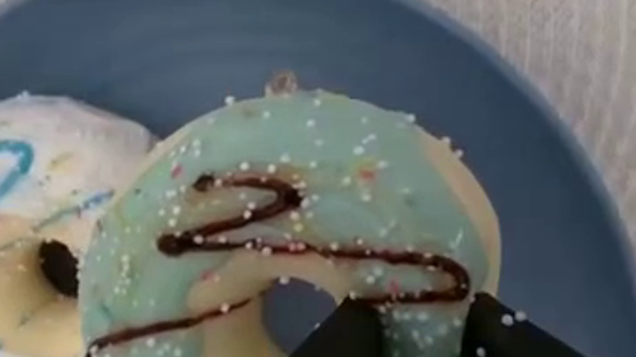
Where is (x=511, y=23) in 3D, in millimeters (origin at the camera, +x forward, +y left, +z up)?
(147, -47, 38)

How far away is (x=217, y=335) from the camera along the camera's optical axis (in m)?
0.102

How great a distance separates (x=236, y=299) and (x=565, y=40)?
101 mm

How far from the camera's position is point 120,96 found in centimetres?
15.7

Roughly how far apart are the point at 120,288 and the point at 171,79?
69 millimetres

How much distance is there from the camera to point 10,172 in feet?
0.462

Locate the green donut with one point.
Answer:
(294, 281)

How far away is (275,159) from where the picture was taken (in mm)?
95

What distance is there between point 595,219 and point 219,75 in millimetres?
96

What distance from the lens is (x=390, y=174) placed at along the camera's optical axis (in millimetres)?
93

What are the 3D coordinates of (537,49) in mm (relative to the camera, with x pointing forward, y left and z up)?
(146, -54, 31)

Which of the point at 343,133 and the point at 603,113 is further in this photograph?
the point at 603,113

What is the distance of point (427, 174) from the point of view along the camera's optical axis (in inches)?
3.67

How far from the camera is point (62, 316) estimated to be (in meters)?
0.151

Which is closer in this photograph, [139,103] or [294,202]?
[294,202]

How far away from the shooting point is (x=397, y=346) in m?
0.092

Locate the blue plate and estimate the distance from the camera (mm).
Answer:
[547,180], 134 mm

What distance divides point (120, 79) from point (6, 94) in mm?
28

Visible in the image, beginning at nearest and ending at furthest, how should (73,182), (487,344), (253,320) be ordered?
(487,344), (253,320), (73,182)
